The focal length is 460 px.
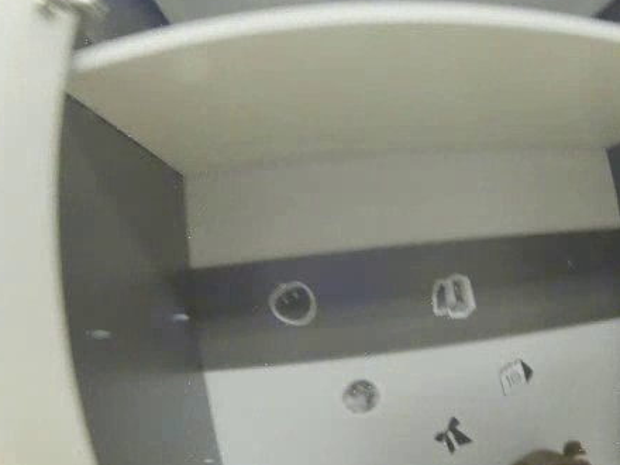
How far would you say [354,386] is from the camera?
414 millimetres

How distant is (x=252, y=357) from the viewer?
0.418m

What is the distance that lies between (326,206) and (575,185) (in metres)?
0.278

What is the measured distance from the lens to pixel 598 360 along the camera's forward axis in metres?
0.412

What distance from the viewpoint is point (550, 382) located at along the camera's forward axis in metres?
0.410

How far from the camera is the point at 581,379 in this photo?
1.344 ft

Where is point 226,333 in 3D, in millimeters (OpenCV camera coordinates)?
(-82, 110, 421)

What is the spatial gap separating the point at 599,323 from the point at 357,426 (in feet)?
0.984

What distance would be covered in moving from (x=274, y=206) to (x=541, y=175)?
0.285m

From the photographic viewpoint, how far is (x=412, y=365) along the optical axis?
1.361ft

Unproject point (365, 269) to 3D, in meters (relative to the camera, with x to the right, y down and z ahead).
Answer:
(0.053, 0.040, 0.426)

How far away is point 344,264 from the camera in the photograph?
0.427m

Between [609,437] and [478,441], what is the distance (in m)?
0.185

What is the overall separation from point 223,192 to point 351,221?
0.130 meters

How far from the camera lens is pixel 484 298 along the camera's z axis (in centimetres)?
42.1

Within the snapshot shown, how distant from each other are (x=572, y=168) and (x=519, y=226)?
0.355ft

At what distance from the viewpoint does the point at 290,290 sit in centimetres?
42.5

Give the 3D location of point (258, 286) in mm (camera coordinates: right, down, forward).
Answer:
(-49, 58, 425)
